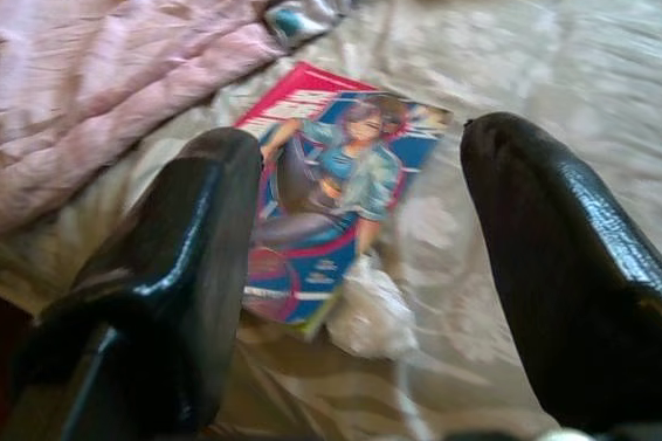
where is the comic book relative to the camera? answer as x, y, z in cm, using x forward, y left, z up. (35.4, 0.8, 3.6)
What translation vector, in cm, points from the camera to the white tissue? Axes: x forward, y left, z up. (26.4, -1.0, -7.4)
